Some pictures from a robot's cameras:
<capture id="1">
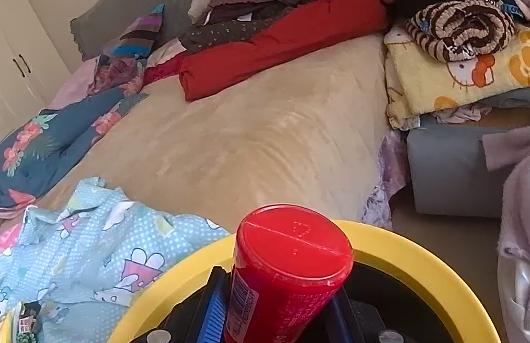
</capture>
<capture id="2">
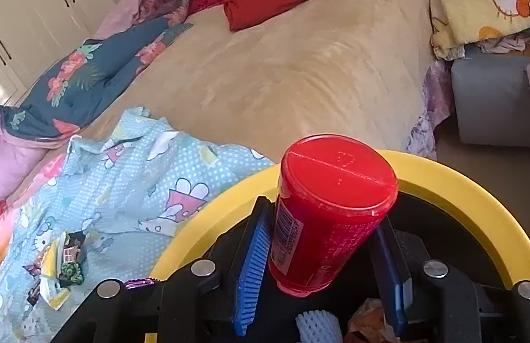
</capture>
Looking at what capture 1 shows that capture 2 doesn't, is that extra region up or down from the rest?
Up.
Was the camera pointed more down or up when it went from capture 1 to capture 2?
Down.
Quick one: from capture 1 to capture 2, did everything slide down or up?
Up.
